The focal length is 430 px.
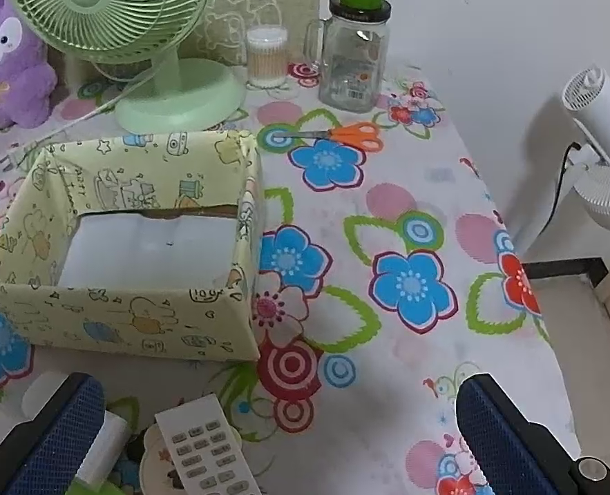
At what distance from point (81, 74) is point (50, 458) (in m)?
0.646

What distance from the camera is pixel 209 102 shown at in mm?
494

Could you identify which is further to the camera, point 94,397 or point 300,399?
point 300,399

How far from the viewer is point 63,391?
8.9 centimetres

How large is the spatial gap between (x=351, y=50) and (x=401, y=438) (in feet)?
1.320

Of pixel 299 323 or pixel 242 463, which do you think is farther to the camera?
pixel 299 323

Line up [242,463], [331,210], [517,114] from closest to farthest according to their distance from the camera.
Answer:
[242,463]
[331,210]
[517,114]

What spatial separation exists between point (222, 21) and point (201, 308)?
18.35 inches

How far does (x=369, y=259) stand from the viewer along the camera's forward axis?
38.1 cm

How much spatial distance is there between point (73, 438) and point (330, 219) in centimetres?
34.0

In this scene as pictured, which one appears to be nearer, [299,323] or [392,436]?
[392,436]

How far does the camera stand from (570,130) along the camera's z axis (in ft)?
2.461

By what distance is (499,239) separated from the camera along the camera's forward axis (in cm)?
40.5

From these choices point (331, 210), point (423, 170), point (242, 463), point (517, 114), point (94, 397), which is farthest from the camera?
point (517, 114)

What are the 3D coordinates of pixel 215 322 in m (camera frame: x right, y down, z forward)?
(-0.055, 0.046, 0.255)

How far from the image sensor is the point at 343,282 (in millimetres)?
364

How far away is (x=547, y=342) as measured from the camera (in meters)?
0.334

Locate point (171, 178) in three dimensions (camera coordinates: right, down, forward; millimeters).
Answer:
(-115, -60, 352)

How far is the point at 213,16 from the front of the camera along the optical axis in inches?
20.76

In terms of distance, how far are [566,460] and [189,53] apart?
64.2cm

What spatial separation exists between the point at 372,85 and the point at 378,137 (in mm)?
65

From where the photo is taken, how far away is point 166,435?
0.244 metres

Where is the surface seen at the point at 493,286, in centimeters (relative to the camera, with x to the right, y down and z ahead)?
(17.7, 3.5, 36.9)
